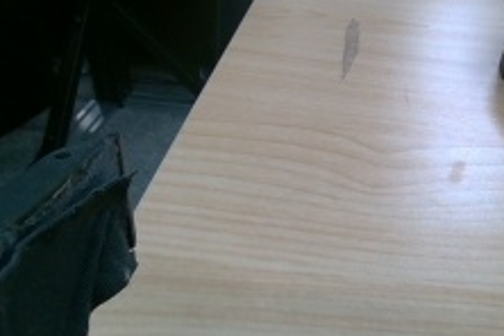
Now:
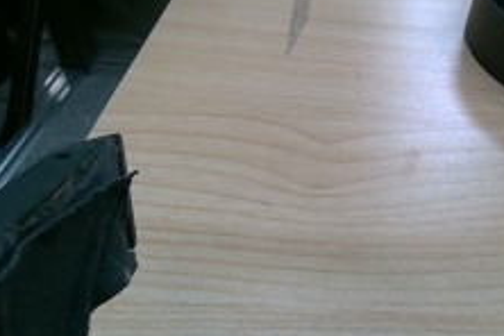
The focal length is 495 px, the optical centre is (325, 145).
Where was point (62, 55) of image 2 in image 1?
[98, 88]
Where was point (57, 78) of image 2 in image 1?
[92, 110]
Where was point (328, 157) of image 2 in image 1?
[384, 164]
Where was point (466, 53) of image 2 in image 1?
[501, 85]
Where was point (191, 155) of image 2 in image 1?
[266, 156]
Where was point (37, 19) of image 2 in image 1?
[81, 52]
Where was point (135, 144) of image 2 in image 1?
[215, 145]
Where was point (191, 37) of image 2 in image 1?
[257, 61]
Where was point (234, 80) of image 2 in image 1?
[298, 98]
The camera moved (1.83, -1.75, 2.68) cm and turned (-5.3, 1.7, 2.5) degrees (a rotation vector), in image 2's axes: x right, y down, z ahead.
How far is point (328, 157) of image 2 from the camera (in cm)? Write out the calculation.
Match in image 1: (384, 164)
Lens distortion: small
With the camera's turn undone = (384, 164) rotated by (5.3, -1.7, -2.5) degrees = (369, 116)
Parallax in x = 369 - 328 = 41 px
Pixels from centre = 369 - 325 = 44 px
Depth = (focal length · move right - pixels from centre · move ahead) / parallax = (495 · 1.83 - 44 · 2.68) / 41 = (905.85 - 117.92) / 41 = 787.93 / 41 = 19.2 cm
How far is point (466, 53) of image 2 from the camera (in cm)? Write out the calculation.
Match in image 1: (501, 85)
Lens distortion: small
With the camera's turn undone = (501, 85) rotated by (5.3, -1.7, -2.5) degrees = (484, 31)
Parallax in y = 31 - 53 = -22 px
Pixels from centre = 31 - 145 = -114 px
Depth = (focal length · move down - pixels from centre · move ahead) / parallax = (495 · (-1.75) - (-114) · 2.68) / (-22) = (-866.25 - (-305.52)) / (-22) = -560.73 / (-22) = 25.5 cm
